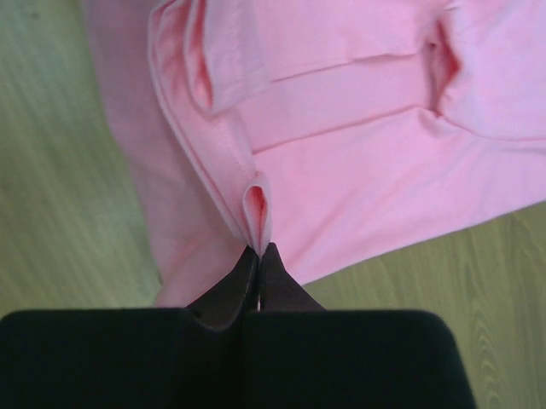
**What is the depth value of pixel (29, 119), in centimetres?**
20.9

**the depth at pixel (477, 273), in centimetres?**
32.7

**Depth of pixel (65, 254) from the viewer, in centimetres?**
23.2

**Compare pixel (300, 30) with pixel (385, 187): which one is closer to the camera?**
pixel (300, 30)

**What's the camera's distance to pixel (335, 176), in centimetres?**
26.5

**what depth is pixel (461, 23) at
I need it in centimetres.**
23.2

